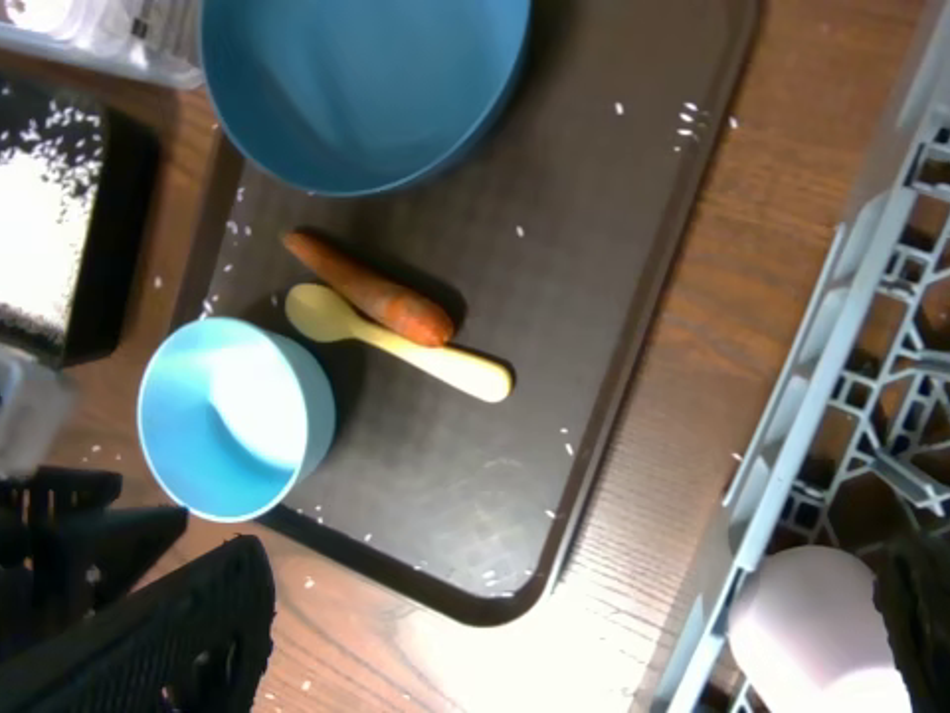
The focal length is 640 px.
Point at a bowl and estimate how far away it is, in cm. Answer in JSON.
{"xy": [238, 408], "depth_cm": 41.8}
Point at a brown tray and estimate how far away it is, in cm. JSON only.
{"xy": [533, 238], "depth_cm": 37.0}
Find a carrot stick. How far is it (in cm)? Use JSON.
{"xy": [392, 304], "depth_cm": 36.5}
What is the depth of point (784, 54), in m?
0.336
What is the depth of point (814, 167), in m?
0.334
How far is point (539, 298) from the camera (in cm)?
37.1
